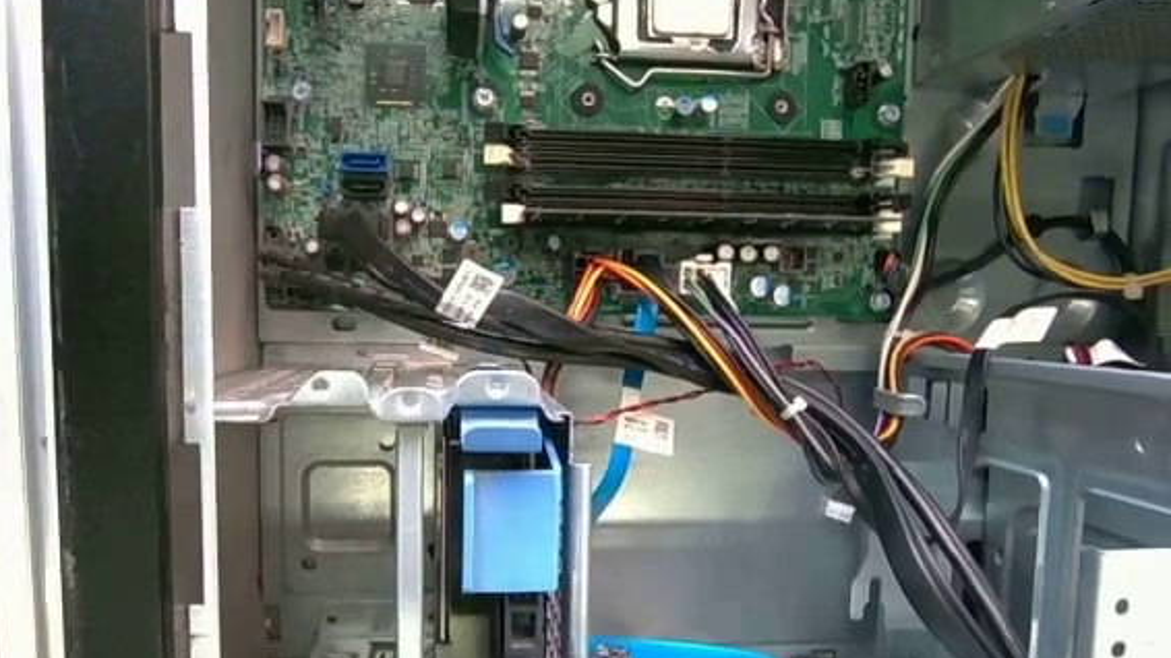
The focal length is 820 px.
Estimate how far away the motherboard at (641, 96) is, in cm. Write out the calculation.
Actual size ≈ 24.3 cm
Edges: (261, 96), (903, 96)
Size in the image = 903 - 261 = 642 px
Distance from the camera = focal length · actual size / size in the image = 820 · 24.3 / 642 = 31.0 cm
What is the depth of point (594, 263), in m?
0.285
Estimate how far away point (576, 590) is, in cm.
18.7
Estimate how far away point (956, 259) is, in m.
0.332
